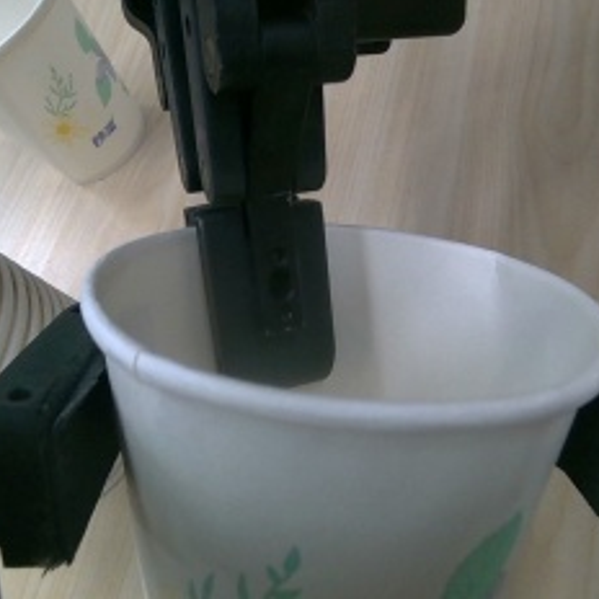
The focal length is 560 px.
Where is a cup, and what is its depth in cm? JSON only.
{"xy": [11, 52], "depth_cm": 21.4}
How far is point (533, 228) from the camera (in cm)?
18.0
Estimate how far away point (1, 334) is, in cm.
14.7
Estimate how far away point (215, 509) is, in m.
0.062
